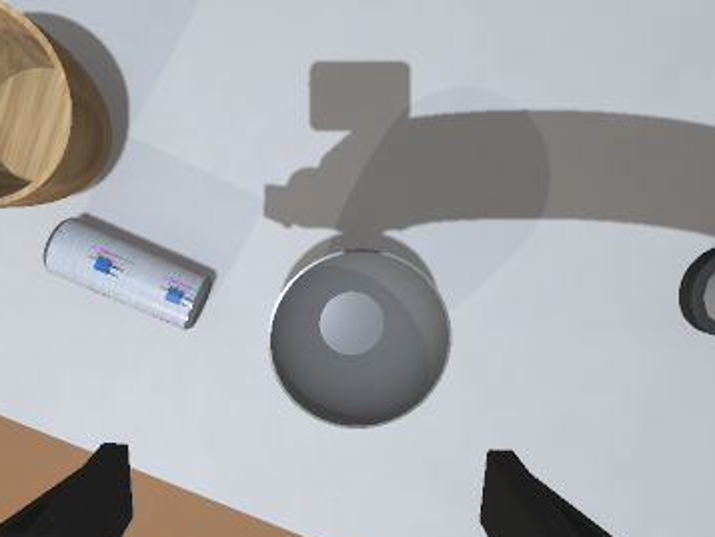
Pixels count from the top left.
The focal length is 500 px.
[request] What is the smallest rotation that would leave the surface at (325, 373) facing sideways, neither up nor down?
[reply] 42°
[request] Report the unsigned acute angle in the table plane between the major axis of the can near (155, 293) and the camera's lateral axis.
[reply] 25°
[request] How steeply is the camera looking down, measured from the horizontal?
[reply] 82°
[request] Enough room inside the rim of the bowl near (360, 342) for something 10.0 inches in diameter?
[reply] no
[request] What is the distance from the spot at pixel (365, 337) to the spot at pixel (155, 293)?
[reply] 7.8 inches
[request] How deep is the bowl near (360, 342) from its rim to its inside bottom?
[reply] 3.0 inches
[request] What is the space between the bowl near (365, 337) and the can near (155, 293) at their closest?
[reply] 2.6 inches
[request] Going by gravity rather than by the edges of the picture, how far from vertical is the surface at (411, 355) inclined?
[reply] 35°
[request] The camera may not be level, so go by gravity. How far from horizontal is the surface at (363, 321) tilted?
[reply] 0°
